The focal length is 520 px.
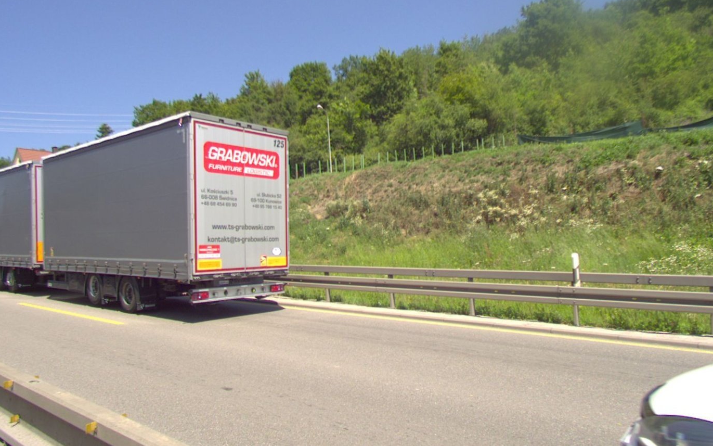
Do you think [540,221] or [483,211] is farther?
[483,211]

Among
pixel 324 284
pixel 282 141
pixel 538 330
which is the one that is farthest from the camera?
pixel 324 284

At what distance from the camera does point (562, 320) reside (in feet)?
31.4

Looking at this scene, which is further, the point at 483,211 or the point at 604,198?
the point at 483,211

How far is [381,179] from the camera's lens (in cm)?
2984

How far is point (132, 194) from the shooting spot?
36.7 feet

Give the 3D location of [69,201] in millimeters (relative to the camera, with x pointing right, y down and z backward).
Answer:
(-7558, -554, -13474)

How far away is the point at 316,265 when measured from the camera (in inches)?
423

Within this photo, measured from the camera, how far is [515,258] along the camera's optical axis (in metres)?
18.4

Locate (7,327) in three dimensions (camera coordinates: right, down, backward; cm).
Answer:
(-685, 199, -989)

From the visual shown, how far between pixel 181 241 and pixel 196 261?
22.4 inches

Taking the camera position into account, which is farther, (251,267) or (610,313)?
(610,313)

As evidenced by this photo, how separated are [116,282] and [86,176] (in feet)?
9.33

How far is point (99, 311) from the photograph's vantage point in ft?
40.0

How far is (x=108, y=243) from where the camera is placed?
12.0 m

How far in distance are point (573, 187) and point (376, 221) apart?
9.34m

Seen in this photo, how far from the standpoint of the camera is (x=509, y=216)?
865 inches

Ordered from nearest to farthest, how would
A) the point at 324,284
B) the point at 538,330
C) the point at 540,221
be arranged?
the point at 538,330, the point at 324,284, the point at 540,221

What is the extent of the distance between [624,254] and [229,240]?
13.2 metres

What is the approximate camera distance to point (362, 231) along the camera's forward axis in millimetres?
25856

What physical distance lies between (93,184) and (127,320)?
383cm

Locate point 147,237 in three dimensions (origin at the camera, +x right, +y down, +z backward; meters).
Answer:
(-4.43, 0.29, -10.87)

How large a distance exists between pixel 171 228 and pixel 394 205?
1746 centimetres
